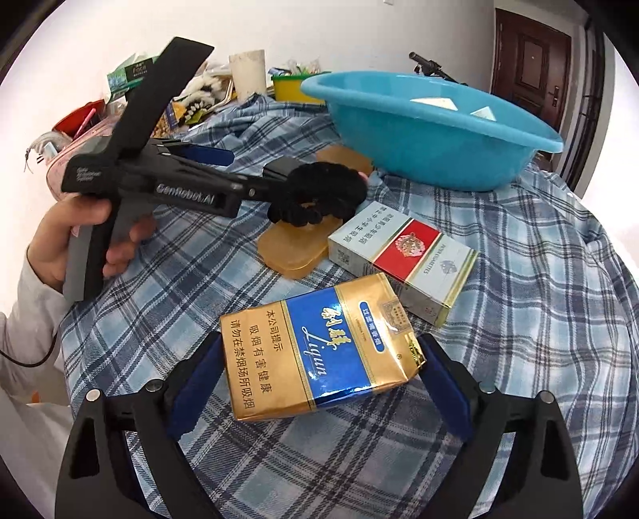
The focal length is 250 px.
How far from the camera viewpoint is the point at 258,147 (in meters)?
0.303

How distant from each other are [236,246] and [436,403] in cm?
17.5

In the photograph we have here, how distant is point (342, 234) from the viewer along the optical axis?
159mm

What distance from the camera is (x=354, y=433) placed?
10.0 centimetres

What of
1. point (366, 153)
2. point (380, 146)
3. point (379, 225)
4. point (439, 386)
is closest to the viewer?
point (439, 386)

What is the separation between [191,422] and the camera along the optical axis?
6.7cm

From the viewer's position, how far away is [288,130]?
334 millimetres

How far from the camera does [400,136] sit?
183 mm

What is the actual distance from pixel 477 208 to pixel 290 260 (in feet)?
0.608

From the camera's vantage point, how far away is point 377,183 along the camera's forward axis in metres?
0.215

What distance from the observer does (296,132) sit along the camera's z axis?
0.321 metres

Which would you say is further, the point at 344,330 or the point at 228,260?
the point at 228,260

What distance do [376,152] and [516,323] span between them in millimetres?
200

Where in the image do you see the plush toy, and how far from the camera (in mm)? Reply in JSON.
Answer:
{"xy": [320, 196], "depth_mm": 177}

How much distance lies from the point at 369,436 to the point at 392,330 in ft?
0.184

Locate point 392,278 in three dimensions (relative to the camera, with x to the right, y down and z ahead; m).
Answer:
(0.042, 0.006, 0.136)

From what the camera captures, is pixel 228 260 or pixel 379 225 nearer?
pixel 379 225

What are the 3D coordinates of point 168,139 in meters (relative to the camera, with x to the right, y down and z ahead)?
(-0.153, -0.130, 0.192)
